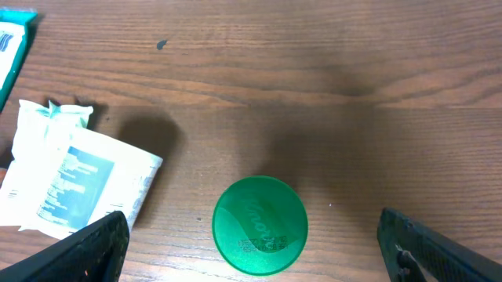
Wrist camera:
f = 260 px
(1) What depth does the camera see the green lid at (meters)?
Solution: 0.171m
(2) The gripper needs to line up with the green lid; what side-to-side move does that take (meters)?
Solution: 0.008m right
